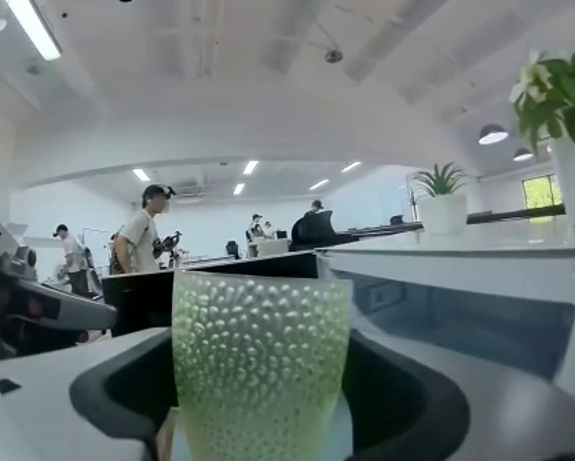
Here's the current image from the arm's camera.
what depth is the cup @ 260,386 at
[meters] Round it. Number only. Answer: 0.08
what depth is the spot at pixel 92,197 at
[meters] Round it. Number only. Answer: 3.22
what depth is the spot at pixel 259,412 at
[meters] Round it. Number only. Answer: 0.08
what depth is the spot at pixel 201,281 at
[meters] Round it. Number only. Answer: 0.09
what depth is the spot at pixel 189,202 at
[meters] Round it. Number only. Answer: 4.72
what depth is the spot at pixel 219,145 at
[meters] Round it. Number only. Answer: 2.49
